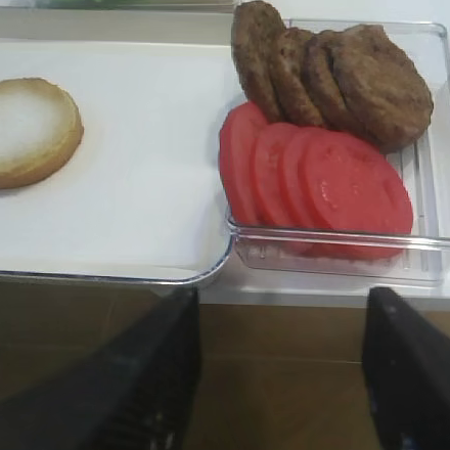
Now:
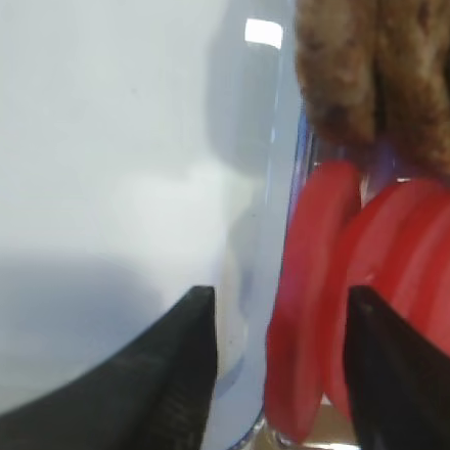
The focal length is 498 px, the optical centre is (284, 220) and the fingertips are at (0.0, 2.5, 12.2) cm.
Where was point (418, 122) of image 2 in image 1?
[290, 91]
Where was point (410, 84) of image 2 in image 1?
[283, 75]
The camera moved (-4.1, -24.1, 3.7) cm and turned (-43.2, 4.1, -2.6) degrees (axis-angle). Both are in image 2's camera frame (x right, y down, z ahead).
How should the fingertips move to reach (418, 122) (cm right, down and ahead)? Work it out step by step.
In image 1: (290, 91)
Lens distortion: small
Corrected for the turn = (290, 91) rotated by (43.2, -4.1, 2.6) degrees = (267, -570)
Shift in y = -570 - 122 = -692 px
Pixels from centre = -570 - 220 = -790 px
Depth = (focal length * move down - pixels from centre * move ahead) / shift = (498 * (-24.1) - (-790) * 3.7) / (-692) = (-12001.8 - (-2923)) / (-692) = -9078.8 / (-692) = 13.1 cm
Right of the camera = (x - centre x) * depth / focal length = (418 - 284) * 13.1 / 498 = 3.5 cm
Down from the camera = (y - centre y) * depth / focal length = (122 - 220) * 13.1 / 498 = -2.6 cm
Offset = (right, down, depth) - fingertips = (3.5, -2.6, 13.1) - (0.0, 2.5, 12.2) = (3.5, -5.1, 0.9) cm
Is that point where the fingertips would close? no
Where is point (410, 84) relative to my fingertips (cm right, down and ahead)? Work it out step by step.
In image 1: (283, 75)
Lens distortion: small
Corrected for the turn = (283, 75) rotated by (43.2, -4.1, 2.6) degrees = (255, -626)
Shift in y = -626 - 84 = -710 px
Pixels from centre = -626 - 220 = -846 px
Depth = (focal length * move down - pixels from centre * move ahead) / shift = (498 * (-24.1) - (-846) * 3.7) / (-710) = (-12001.8 - (-3130.2)) / (-710) = -8871.6 / (-710) = 12.5 cm
Right of the camera = (x - centre x) * depth / focal length = (410 - 284) * 12.5 / 498 = 3.2 cm
Down from the camera = (y - centre y) * depth / focal length = (84 - 220) * 12.5 / 498 = -3.4 cm
Offset = (right, down, depth) - fingertips = (3.2, -3.4, 12.5) - (0.0, 2.5, 12.2) = (3.2, -5.9, 0.3) cm
Is that point where the fingertips would close? no
